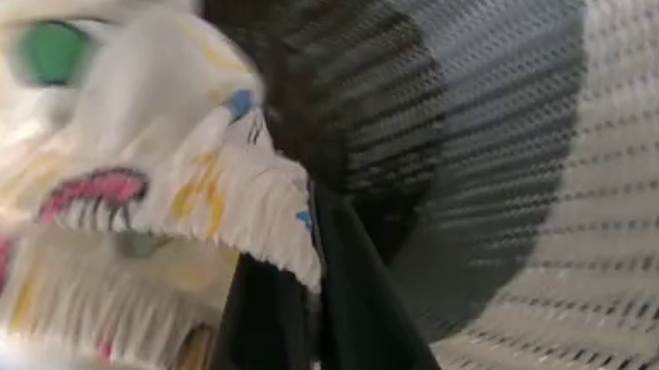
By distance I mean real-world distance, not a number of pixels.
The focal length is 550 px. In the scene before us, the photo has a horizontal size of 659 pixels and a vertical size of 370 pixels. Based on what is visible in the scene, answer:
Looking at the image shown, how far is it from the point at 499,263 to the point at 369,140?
266mm

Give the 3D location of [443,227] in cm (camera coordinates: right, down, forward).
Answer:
(9.9, 3.9, 51.2)

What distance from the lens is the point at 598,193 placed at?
0.406m

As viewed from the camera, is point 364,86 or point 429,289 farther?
point 364,86

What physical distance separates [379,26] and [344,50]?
0.164 feet

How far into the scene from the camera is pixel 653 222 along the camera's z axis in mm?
355

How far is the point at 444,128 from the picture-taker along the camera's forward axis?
1.907 ft

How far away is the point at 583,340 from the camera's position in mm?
299

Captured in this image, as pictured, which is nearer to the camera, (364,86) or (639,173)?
(639,173)

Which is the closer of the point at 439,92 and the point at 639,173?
the point at 639,173

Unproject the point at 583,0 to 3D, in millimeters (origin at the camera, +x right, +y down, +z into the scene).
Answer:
(206, -152, 494)

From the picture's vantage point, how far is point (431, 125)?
596 millimetres

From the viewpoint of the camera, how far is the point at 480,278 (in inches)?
16.23

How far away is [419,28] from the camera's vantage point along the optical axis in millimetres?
586

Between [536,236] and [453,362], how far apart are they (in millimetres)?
149

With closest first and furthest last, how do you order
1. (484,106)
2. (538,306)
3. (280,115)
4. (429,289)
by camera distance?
(538,306), (429,289), (484,106), (280,115)

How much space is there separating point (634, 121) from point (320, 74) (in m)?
0.338

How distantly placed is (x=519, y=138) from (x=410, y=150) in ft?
0.434

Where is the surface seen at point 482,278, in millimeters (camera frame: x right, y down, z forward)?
(107, 68, 411)

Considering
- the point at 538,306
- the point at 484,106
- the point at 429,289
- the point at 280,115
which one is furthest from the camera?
the point at 280,115

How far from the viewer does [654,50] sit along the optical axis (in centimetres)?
44.0

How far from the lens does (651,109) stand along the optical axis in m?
0.415

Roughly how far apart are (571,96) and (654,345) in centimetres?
25.5
